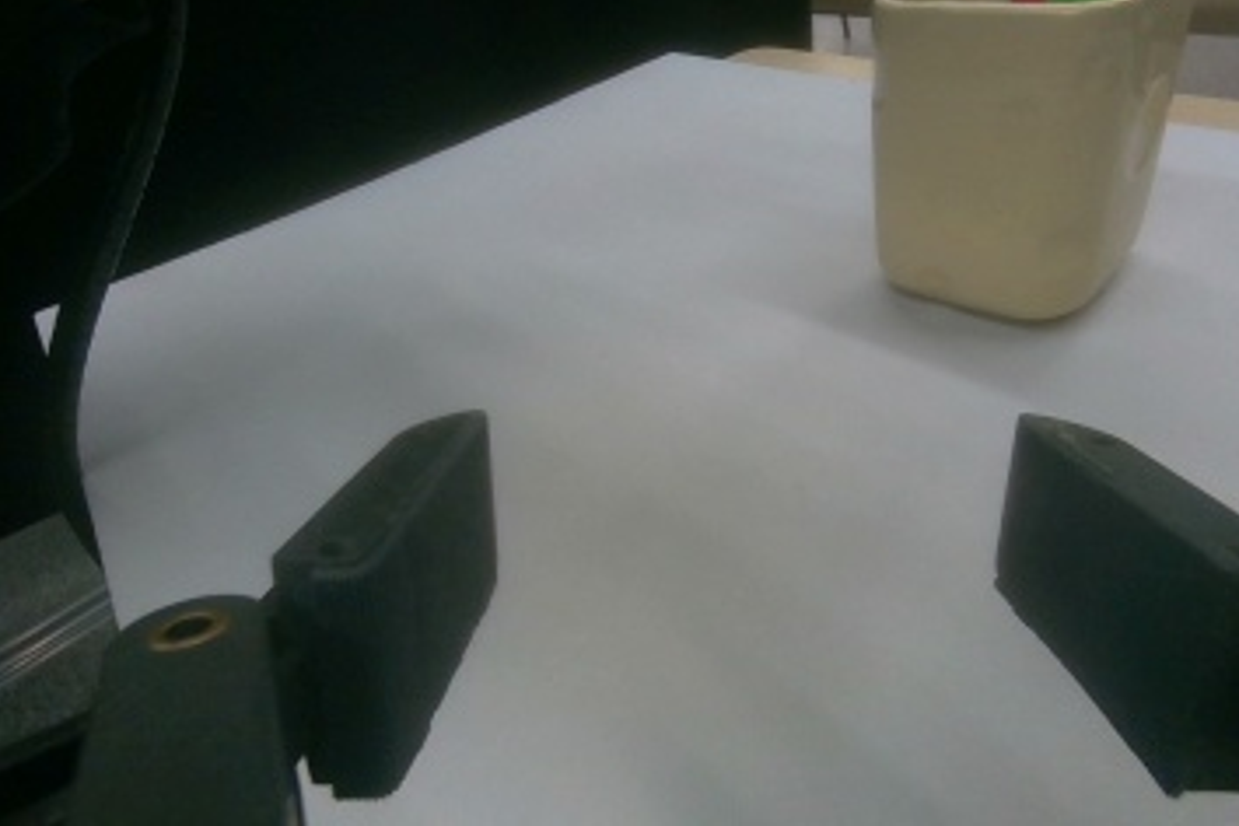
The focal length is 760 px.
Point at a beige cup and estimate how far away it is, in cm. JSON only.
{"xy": [1020, 85], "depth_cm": 22.9}
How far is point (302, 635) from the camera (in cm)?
6.5
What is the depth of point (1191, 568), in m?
0.074
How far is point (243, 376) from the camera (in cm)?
35.0
